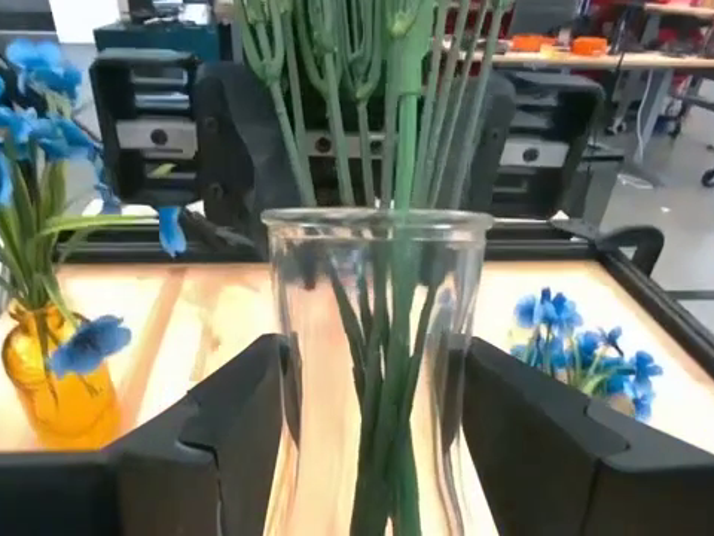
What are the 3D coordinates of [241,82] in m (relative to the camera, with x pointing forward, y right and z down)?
(0.141, -0.034, -0.055)

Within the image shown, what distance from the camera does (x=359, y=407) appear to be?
0.094 meters

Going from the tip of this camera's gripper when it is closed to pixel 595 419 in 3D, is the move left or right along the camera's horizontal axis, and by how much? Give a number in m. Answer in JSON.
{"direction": "right", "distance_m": 0.030}

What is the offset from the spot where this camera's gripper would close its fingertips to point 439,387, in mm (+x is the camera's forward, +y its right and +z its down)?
(-14, 12, 5)

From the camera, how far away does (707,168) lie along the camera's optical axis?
10.241 feet

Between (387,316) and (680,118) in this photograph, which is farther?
(680,118)

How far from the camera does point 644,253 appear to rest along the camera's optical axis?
647mm

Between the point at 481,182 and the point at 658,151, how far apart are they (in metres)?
3.860

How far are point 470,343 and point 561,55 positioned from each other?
3.036 meters

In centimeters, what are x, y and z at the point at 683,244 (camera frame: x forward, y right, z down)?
(226.7, 148.4, -10.5)

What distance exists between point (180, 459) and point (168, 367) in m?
0.433

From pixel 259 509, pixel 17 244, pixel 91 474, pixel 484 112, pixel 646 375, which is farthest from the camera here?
pixel 646 375

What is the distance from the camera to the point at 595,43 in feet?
8.873

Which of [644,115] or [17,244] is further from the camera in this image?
[644,115]

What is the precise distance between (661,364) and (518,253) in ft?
0.699

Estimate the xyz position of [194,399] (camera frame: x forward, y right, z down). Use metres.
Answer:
(0.071, -0.025, 0.020)

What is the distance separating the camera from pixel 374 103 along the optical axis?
102mm

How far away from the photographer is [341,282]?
91 millimetres

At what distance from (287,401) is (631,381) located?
0.436 meters

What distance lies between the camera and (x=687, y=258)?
7.139 feet

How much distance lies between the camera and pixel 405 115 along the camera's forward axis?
9.5 centimetres

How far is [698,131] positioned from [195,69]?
4.324 metres

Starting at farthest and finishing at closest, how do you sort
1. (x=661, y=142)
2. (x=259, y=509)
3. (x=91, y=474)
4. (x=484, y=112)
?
(x=661, y=142)
(x=484, y=112)
(x=259, y=509)
(x=91, y=474)

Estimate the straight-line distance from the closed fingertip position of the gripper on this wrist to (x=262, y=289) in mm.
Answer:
469

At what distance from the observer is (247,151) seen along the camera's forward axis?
133 millimetres

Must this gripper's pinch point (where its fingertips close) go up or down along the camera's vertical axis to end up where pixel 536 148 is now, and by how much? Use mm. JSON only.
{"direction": "up", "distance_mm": 65}

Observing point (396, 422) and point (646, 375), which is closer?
point (396, 422)
